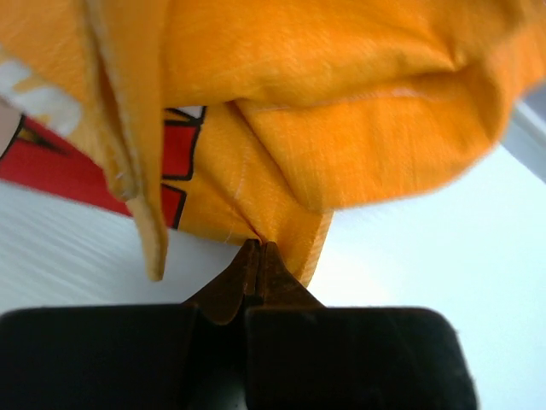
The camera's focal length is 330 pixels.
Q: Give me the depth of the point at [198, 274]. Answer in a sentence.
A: It's about 5.7 in away.
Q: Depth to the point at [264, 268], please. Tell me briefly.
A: 4.2 in, roughly.
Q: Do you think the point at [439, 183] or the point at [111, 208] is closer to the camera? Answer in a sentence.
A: I'd say the point at [111, 208].
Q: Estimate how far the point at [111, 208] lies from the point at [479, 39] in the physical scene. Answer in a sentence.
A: That's roughly 6.8 in.
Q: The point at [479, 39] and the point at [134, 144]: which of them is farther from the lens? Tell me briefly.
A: The point at [479, 39], by depth.
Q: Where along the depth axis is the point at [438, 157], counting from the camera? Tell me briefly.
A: Maybe 6.0 in.
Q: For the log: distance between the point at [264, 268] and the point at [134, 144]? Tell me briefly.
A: Estimated: 2.6 in.
